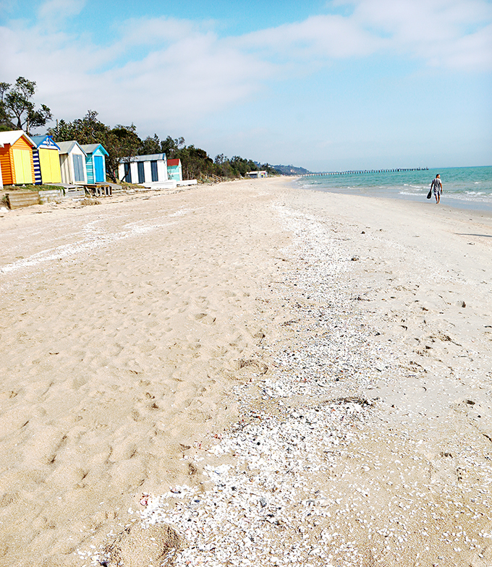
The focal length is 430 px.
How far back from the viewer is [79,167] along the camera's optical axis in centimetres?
3400

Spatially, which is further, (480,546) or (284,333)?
(284,333)

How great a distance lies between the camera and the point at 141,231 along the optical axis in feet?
40.3

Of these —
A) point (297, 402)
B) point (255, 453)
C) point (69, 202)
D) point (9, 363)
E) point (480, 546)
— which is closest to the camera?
point (480, 546)

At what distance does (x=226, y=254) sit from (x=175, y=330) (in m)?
3.78

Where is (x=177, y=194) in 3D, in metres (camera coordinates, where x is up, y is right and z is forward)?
(5.91, -4.56, 28.53)

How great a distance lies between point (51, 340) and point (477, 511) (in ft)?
14.6

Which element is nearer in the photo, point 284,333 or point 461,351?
point 461,351

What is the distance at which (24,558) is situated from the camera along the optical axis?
214cm

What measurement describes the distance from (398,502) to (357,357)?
1.88 meters

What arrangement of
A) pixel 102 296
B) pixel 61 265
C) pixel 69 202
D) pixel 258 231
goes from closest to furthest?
pixel 102 296 → pixel 61 265 → pixel 258 231 → pixel 69 202

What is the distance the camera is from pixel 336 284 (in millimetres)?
6562

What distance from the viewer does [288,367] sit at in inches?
163

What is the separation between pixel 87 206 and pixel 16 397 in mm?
19884

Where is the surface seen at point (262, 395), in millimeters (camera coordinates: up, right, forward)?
(-960, 139, 3652)

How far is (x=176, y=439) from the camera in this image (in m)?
3.10

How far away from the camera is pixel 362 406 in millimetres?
3373

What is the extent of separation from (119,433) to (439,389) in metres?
2.56

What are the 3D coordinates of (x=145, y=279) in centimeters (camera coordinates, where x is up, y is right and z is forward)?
(7, -172, 728)

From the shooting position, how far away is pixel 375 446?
288 centimetres

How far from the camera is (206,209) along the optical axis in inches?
667

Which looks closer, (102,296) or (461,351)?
(461,351)

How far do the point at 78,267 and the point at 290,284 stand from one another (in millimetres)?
4466
